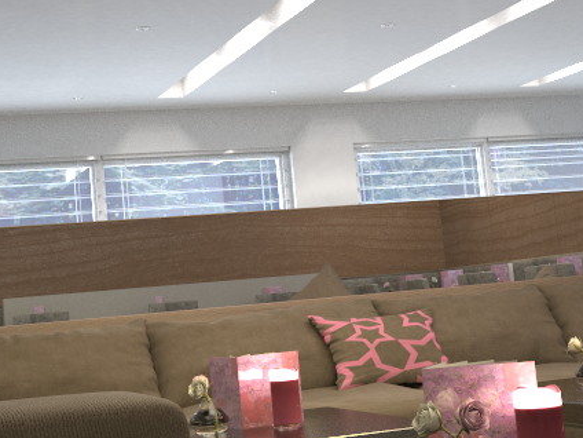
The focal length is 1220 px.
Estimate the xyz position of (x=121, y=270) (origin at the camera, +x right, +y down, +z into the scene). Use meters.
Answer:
(-0.57, 0.17, 4.07)

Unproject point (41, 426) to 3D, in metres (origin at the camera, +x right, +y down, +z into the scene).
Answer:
(-0.17, 0.14, 0.82)

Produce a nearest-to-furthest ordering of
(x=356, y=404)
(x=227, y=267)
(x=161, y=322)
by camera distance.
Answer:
(x=356, y=404) → (x=161, y=322) → (x=227, y=267)

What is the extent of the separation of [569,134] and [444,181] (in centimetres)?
144

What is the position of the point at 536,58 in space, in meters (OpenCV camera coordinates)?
(2.03, -1.33, 10.12)

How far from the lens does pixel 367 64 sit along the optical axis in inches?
380

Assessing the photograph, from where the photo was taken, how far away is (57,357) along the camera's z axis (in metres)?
3.64

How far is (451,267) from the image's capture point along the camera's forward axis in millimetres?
4486

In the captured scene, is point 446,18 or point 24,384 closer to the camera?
point 24,384

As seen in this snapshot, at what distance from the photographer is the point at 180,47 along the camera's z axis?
8373 mm

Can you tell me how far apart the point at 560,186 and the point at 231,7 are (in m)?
5.96

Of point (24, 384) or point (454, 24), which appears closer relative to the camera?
point (24, 384)

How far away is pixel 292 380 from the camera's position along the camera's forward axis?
2.66 meters

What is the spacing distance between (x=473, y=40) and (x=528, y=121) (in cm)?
321

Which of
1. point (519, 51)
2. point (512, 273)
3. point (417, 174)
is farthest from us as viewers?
point (417, 174)

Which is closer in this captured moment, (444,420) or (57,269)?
(444,420)

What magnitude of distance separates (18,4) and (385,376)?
3.91m

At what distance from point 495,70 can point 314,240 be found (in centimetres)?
657

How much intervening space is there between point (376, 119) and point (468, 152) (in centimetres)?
104

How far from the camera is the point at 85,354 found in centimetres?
368

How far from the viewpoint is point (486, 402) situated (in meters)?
1.72

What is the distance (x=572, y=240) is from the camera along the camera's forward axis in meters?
4.67

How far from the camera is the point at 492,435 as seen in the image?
1.72m
